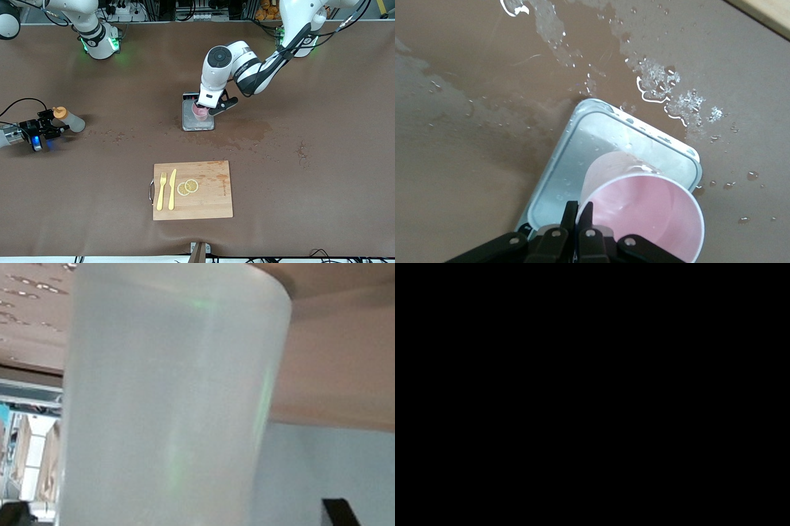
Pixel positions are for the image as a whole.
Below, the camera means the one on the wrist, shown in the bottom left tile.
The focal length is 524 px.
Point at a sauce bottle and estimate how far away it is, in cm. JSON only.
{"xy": [170, 440], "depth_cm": 13.7}
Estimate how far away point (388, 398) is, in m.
0.455
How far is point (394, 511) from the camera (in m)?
1.545
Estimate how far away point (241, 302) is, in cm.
14.5
